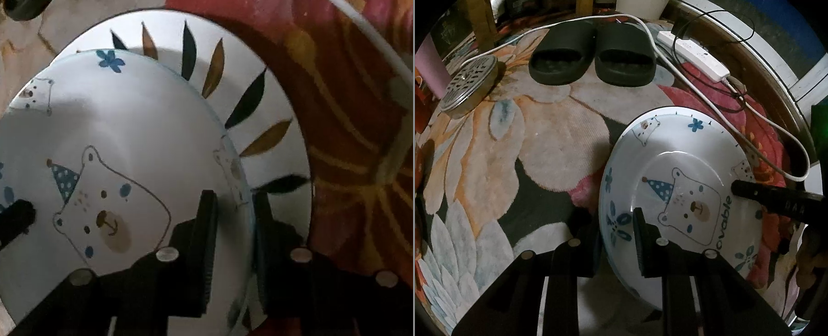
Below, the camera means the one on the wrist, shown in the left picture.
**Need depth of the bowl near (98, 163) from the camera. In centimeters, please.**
Around 15.8cm.

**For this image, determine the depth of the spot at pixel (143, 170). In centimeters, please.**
Roughly 14.7cm.

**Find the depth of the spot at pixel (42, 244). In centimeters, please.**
Approximately 16.3cm.

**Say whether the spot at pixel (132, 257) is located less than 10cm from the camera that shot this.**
no

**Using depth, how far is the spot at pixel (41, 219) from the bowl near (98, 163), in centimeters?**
6.2cm

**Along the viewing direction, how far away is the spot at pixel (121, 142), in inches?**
Somewhere near 6.0in.

